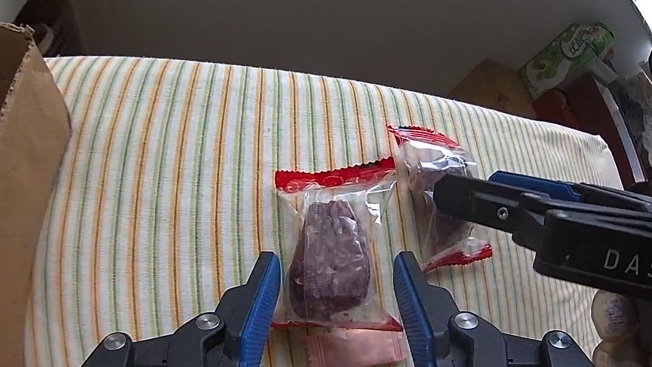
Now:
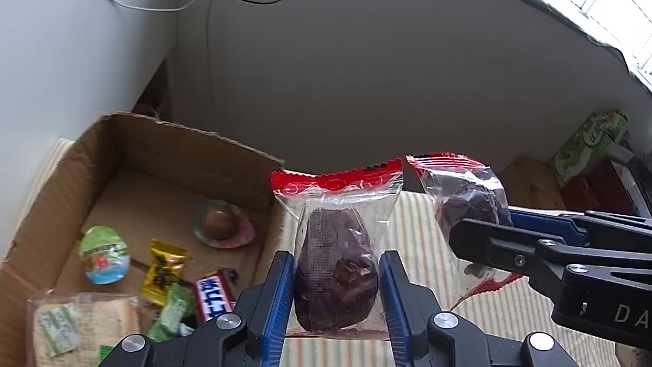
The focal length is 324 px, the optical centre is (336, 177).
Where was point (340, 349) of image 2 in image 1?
out of view
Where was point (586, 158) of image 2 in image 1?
[564, 71]
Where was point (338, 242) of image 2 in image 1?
moved
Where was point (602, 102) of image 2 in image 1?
[585, 12]
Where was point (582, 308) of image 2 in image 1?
on the gripper
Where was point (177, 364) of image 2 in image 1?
on the gripper
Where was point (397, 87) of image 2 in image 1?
out of view
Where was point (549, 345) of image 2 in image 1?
on the gripper
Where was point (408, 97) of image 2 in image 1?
out of view
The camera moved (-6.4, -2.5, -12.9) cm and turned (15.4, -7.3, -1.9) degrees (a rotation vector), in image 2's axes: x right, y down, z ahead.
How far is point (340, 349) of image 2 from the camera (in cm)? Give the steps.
In image 1: out of view, so can't triangulate
Depth ≈ 21.5 cm
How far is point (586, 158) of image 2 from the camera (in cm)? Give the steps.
In image 1: (564, 71)
Lens distortion: too large to triangulate
Depth ≈ 74.5 cm
